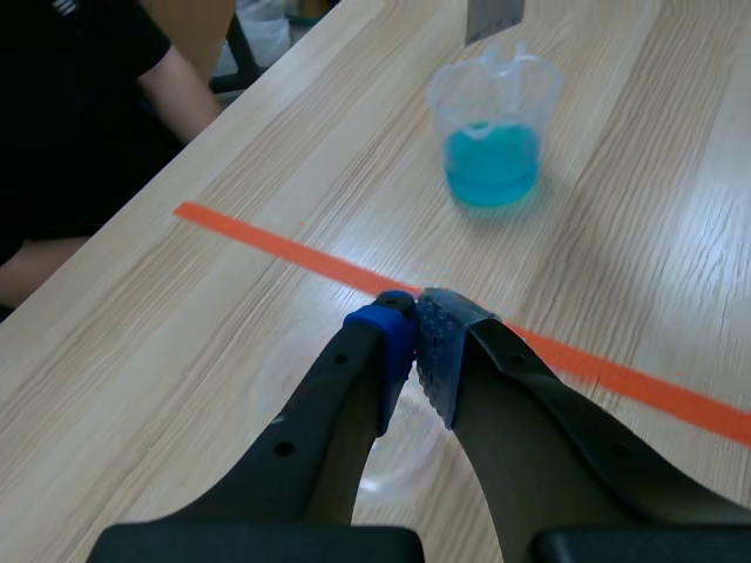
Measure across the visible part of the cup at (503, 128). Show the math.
True size ≈ 12.3 cm
Edges: (486, 51), (520, 197)
Apparent size = √((520 - 486)² + (197 - 51)²) = 150 px
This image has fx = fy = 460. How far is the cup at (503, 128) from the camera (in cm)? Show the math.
Distance = focal length · true size / apparent size = 460 · 12.3 / 150 = 37.7 cm
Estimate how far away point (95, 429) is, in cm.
33.1
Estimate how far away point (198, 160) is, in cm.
49.2
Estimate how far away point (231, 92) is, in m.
1.936
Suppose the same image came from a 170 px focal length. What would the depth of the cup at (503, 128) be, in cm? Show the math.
Distance = focal length · true size / apparent size = 170 · 12.3 / 150 = 13.9 cm
